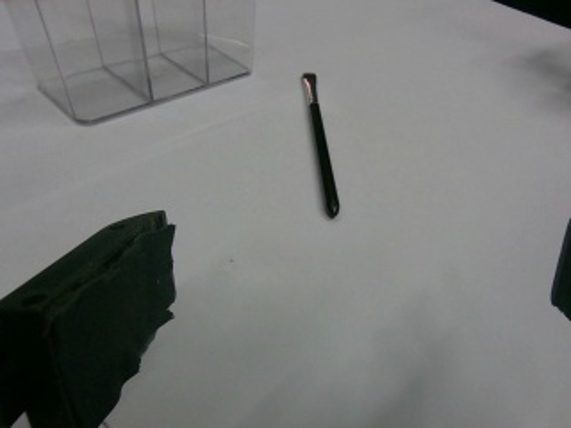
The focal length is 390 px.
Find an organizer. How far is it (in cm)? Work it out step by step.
Position in the image: (122, 54)
Endpoints: (29, 61), (250, 61)
Apparent span = 250 - 29 = 221 px
Real span ≈ 13.1 cm
Distance from the camera = focal length * real span / apparent span = 390 * 13.1 / 221 = 23.1 cm
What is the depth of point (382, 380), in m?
0.142
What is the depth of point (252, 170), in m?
0.212
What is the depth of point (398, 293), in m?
0.170
